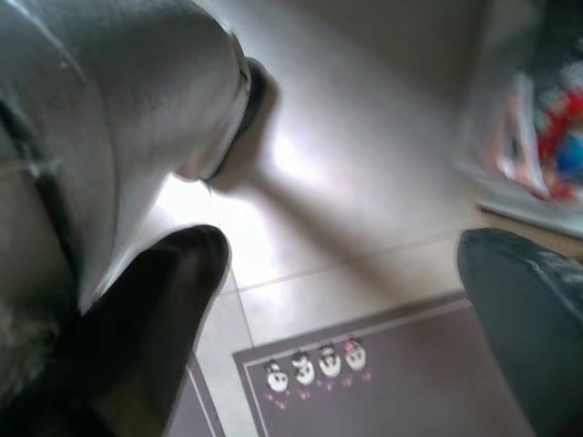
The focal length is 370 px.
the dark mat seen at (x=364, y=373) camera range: 633mm
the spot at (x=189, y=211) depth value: 588mm
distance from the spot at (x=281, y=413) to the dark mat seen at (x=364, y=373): 162mm
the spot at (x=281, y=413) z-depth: 641mm
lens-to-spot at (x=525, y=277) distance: 71mm
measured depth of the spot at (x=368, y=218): 613mm
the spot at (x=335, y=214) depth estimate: 609mm
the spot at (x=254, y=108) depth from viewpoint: 558mm
